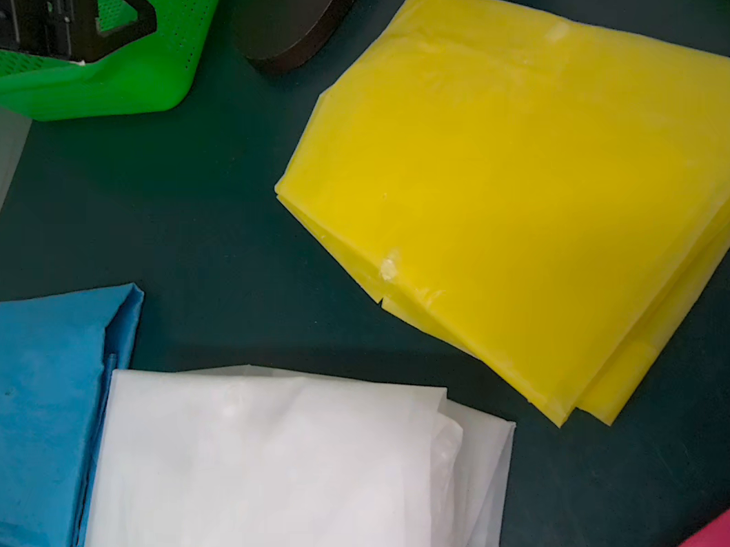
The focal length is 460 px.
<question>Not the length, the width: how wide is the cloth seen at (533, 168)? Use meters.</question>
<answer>around 0.269 meters</answer>
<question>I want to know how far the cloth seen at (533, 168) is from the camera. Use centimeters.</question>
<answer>around 26.6 centimeters</answer>
